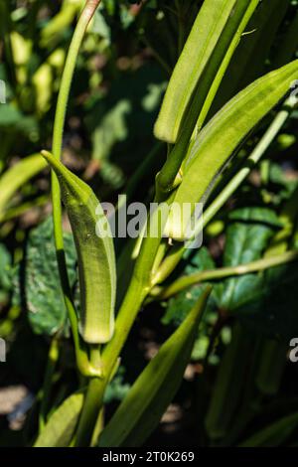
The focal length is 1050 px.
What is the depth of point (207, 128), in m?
0.634
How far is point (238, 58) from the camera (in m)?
0.666
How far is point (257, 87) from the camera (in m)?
0.613
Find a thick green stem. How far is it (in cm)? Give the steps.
Position in the image: (109, 363)
Opposite edges: (79, 446), (139, 283)
Size in pixels = √((139 − 79)² + (446 − 283)²) = 174 px
Physical size ≈ 11.2 cm
Depth = focal length × physical size / size in pixels = 1050 × 11.2 / 174 = 67.6 cm
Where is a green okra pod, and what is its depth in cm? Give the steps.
Position in the image: (89, 254)
Opposite edges: (52, 155), (105, 342)
Size in pixels = √((105 − 52)² + (342 − 155)²) = 194 px
Physical size ≈ 11.9 cm
Depth = focal length × physical size / size in pixels = 1050 × 11.9 / 194 = 64.4 cm
